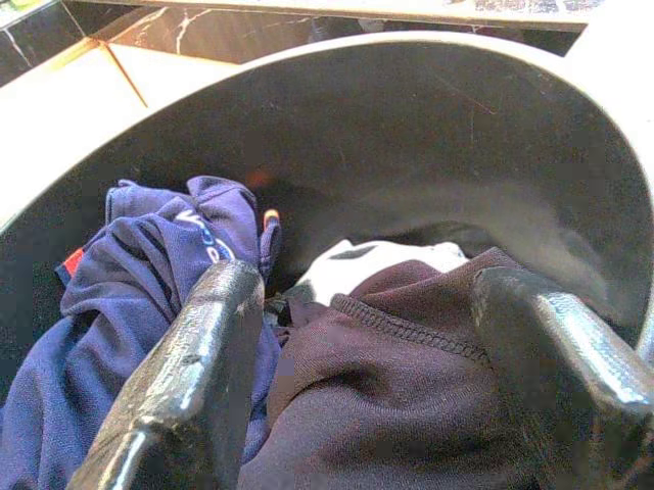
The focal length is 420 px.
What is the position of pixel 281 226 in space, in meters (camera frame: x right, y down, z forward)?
(-0.037, -0.014, 0.302)

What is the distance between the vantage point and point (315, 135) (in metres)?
0.258

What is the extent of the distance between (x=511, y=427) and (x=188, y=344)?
0.066m

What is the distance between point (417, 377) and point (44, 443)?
12.4cm

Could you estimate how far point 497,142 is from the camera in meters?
0.208

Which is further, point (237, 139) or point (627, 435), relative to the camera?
point (237, 139)

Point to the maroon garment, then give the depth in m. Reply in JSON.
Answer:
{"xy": [409, 399], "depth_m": 0.105}

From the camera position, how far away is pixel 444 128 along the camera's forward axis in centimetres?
22.0

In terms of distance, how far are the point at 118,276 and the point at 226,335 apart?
0.498 feet

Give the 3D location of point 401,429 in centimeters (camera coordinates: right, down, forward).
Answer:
(1.6, 4.4, 10.0)

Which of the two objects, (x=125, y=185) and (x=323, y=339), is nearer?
(x=323, y=339)

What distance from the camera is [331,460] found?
0.102 meters

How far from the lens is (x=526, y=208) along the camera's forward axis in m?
0.219

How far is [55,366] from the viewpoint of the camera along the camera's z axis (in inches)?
6.28

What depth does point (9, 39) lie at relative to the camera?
27.81 inches

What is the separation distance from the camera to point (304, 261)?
12.25 inches

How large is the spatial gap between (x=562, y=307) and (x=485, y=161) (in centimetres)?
16.4
